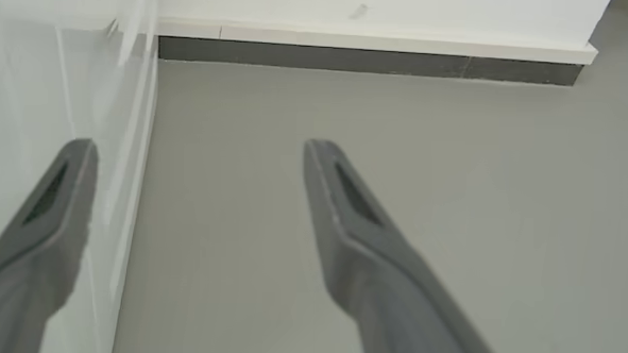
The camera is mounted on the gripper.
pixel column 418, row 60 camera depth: 88 cm
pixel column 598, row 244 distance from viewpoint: 70 cm
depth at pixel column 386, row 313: 8 cm
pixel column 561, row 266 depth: 66 cm
